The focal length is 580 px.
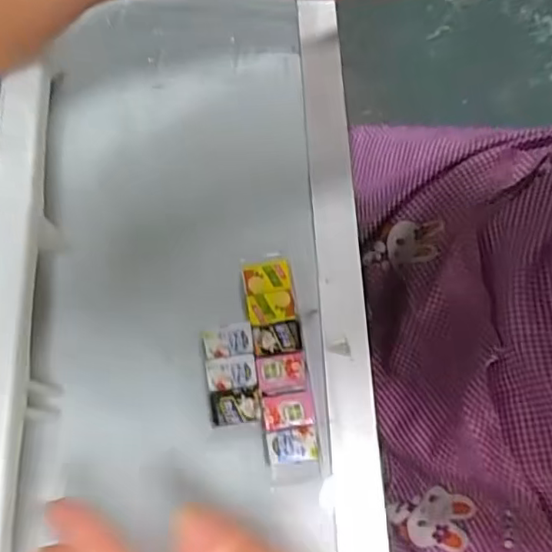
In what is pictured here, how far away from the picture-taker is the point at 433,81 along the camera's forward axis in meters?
1.116

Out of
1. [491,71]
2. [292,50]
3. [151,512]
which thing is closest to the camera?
[151,512]

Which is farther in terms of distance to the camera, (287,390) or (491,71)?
(491,71)

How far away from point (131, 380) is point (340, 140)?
0.186 metres

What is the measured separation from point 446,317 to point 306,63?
0.180 meters

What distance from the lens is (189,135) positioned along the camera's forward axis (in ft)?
1.144

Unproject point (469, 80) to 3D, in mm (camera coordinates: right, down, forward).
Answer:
(368, -373, 1121)

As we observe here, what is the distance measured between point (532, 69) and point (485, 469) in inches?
40.12

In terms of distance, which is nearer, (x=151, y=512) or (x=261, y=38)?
(x=151, y=512)

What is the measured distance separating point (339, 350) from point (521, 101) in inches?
40.08

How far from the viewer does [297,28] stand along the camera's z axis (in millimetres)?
371

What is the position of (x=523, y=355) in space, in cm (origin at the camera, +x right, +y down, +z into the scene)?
(13.3, 4.3, 31.5)

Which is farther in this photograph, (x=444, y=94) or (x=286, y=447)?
(x=444, y=94)

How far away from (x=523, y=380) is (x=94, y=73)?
1.011 feet

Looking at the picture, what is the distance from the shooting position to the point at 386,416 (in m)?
0.399

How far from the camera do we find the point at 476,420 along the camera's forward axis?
12.67 inches

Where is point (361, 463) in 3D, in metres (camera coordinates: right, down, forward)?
(0.045, 0.099, 0.308)

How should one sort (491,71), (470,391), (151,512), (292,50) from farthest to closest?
1. (491,71)
2. (292,50)
3. (470,391)
4. (151,512)

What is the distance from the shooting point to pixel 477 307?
1.128 feet

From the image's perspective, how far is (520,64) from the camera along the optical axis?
1113 mm

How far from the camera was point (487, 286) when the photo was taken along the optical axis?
34.3 centimetres

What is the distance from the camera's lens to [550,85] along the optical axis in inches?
44.75
